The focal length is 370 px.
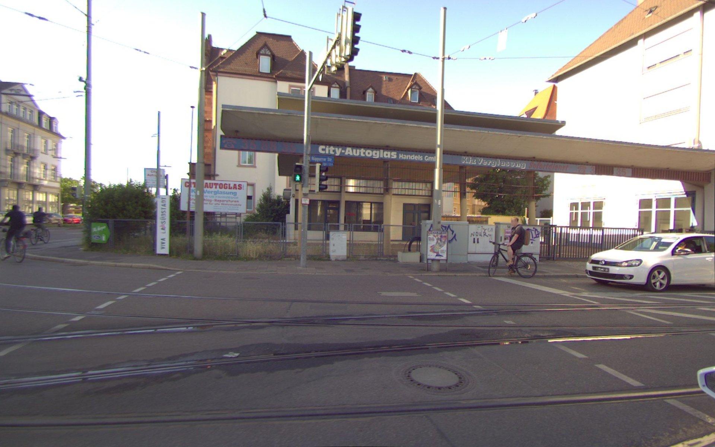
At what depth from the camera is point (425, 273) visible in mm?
10338

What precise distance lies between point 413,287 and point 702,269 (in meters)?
7.84

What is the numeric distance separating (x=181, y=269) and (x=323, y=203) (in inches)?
635

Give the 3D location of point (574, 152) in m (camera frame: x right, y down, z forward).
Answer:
(9.40, -3.10, 16.08)

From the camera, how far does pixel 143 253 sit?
12118mm

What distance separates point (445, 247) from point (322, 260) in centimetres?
479

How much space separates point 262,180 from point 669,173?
27.4 m

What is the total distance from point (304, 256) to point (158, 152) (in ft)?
58.7

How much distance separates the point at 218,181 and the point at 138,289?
738 inches

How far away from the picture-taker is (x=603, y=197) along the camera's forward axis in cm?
2408

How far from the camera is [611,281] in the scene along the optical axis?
9995mm

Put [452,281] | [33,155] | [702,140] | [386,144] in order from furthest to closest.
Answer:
[33,155], [702,140], [386,144], [452,281]

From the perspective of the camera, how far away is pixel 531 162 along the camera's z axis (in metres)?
15.9

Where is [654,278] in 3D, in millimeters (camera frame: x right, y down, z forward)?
(7421, 1270, 9237)

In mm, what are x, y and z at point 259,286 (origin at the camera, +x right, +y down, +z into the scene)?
(-2031, 1159, 7387)

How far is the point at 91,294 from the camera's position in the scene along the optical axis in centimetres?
630

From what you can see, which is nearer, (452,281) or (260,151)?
(452,281)

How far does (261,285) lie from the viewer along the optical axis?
762 centimetres

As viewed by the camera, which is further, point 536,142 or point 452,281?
point 536,142

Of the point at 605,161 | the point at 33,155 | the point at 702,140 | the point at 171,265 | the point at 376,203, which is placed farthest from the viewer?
the point at 33,155

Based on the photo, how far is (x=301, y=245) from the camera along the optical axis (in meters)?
11.5

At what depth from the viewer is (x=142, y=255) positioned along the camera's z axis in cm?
1147

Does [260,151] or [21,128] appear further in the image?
[21,128]
